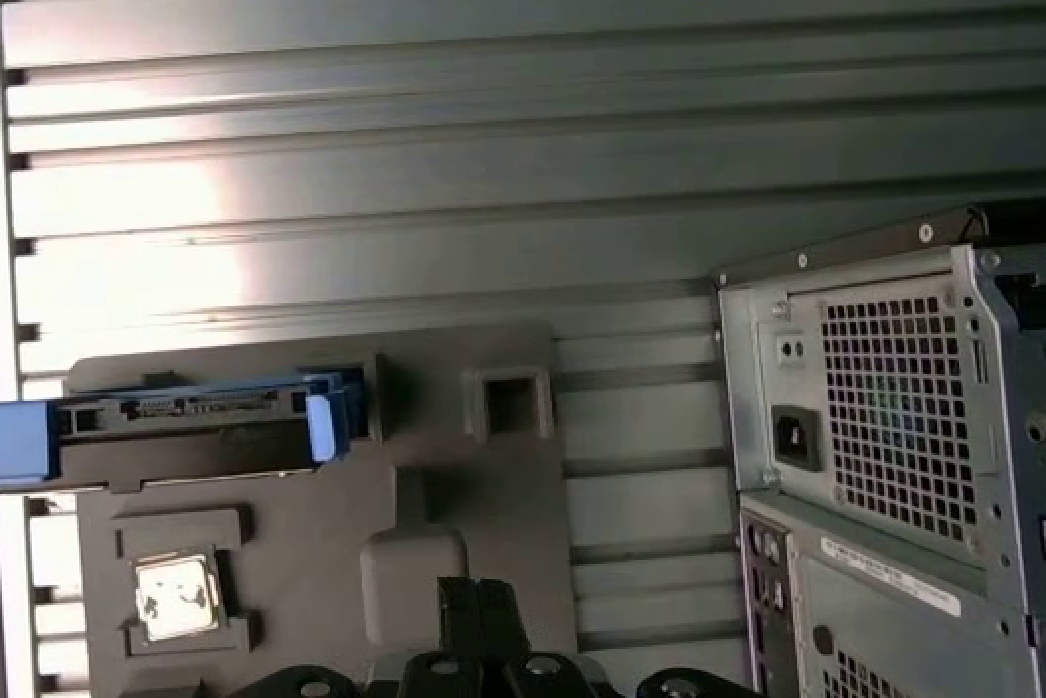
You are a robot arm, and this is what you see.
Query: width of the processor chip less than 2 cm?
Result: no
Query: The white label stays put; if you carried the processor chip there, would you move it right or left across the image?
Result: right
